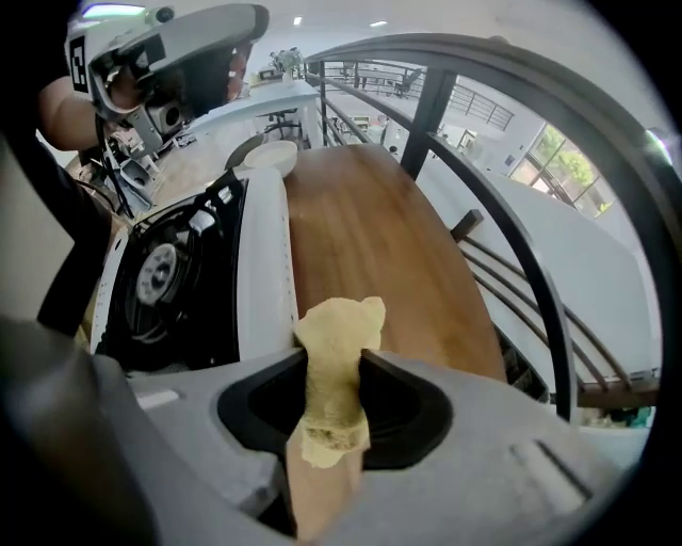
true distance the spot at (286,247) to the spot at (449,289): 19.9 centimeters.
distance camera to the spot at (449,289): 18.1 centimeters.
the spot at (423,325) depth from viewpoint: 16.7 centimeters.
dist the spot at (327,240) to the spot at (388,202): 12.6 centimeters.
